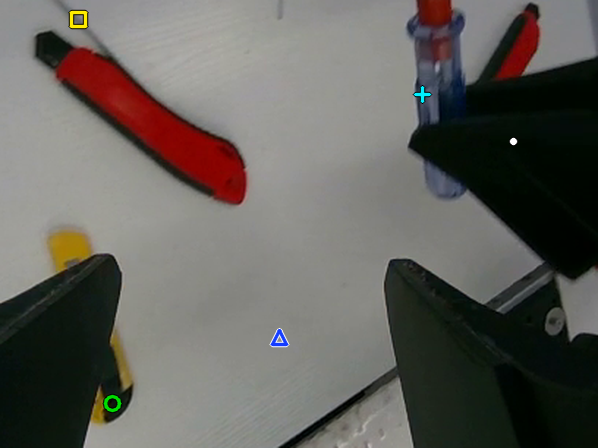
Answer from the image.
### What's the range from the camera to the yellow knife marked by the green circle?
37 cm

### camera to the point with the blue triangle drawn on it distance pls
43 cm

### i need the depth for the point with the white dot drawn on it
20 cm

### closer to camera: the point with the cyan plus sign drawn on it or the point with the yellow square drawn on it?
The point with the cyan plus sign drawn on it

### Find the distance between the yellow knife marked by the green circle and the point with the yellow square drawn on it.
24 cm

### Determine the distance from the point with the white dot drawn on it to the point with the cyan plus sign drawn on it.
4 cm

